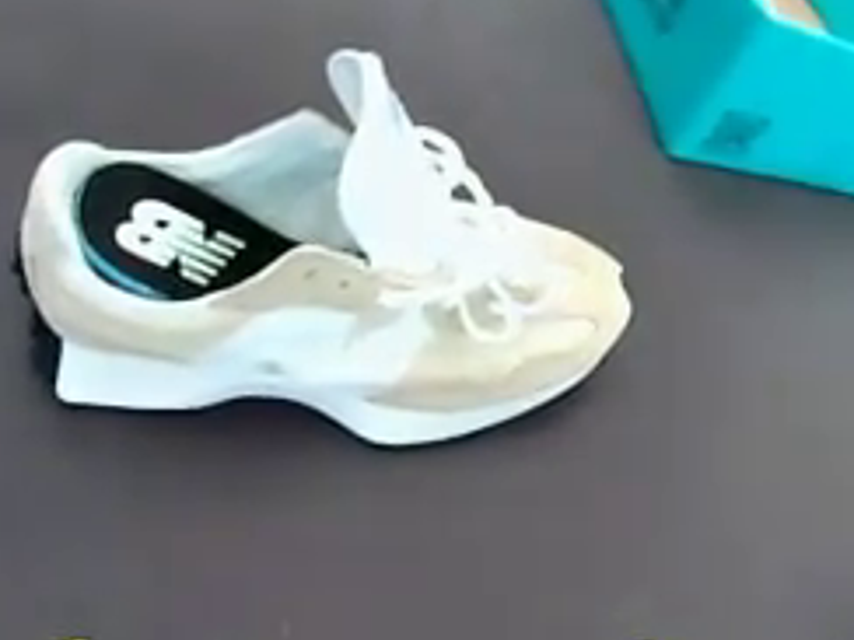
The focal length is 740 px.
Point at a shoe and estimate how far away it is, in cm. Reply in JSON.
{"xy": [351, 323], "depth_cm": 28.8}
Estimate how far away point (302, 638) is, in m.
0.31
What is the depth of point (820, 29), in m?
0.60
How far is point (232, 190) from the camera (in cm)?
31.3
